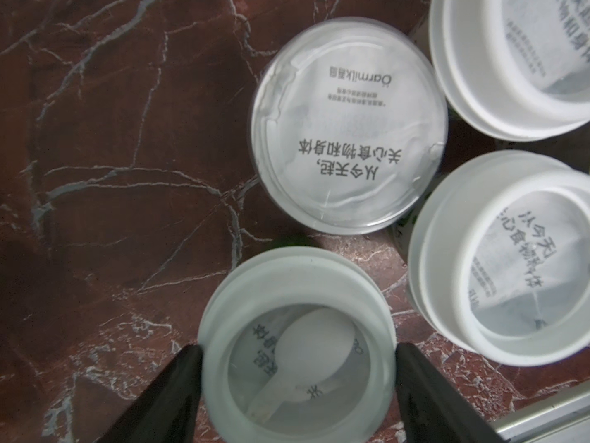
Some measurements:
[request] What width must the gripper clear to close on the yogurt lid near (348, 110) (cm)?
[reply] 7.0 centimeters
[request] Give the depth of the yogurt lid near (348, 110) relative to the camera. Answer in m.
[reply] 0.102 meters
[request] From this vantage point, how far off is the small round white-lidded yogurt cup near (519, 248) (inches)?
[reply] 4.0 inches
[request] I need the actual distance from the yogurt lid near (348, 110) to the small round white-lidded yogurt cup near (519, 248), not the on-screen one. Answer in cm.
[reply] 7.8 centimeters
